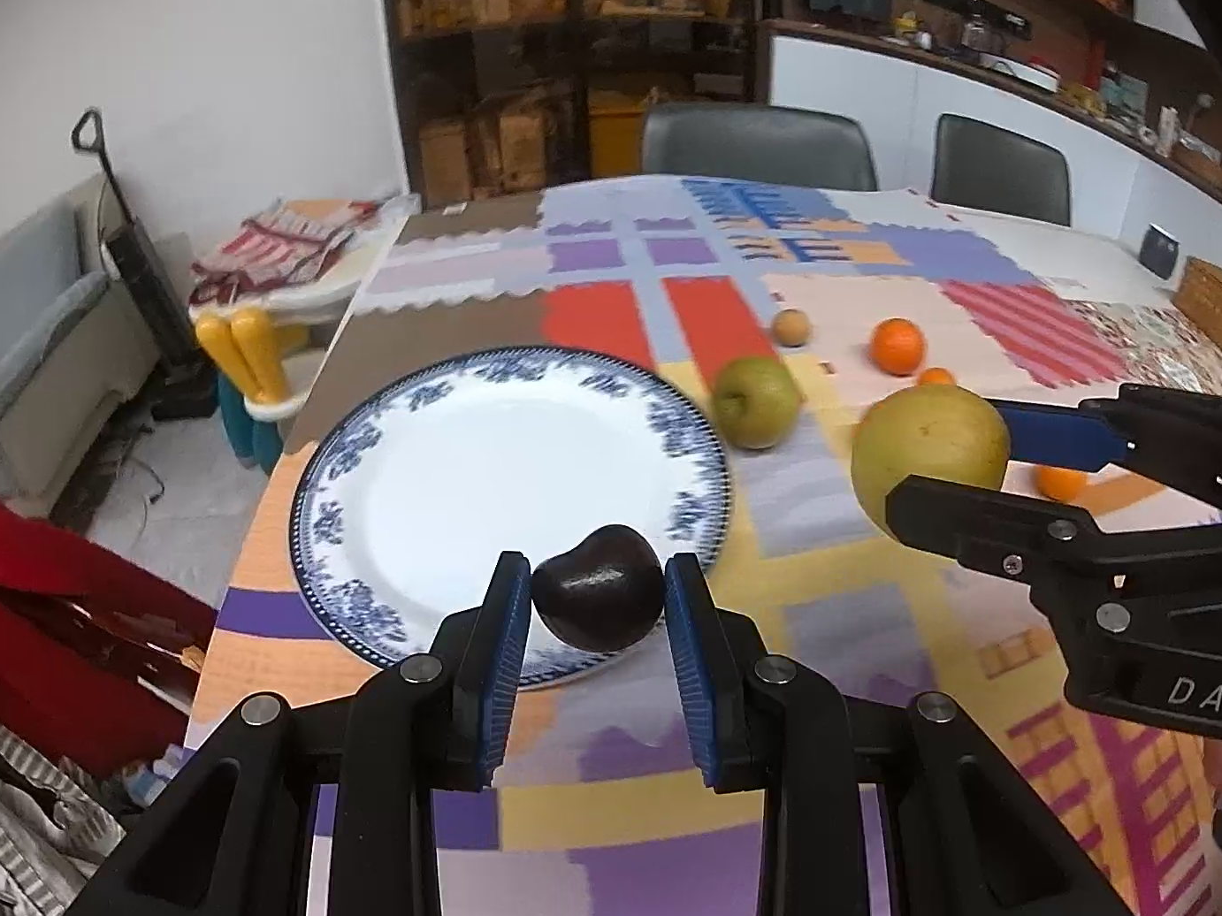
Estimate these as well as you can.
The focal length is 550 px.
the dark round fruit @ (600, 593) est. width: 3 cm
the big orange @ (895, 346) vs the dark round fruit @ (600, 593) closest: the dark round fruit
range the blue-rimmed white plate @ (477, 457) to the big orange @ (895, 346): 27 cm
